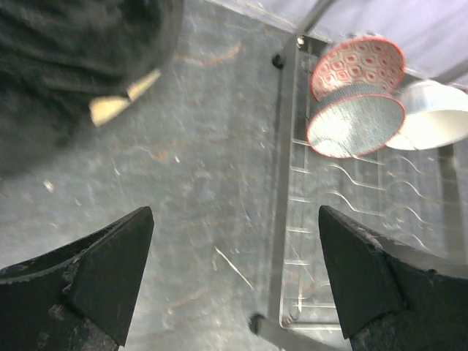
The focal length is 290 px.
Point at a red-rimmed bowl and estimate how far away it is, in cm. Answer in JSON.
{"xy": [355, 121], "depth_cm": 39.7}
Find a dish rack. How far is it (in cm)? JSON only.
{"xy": [408, 195], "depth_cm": 47.9}
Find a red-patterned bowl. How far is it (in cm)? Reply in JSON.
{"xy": [368, 58], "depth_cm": 39.9}
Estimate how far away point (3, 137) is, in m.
0.232
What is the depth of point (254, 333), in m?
0.342
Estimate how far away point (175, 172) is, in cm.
35.8
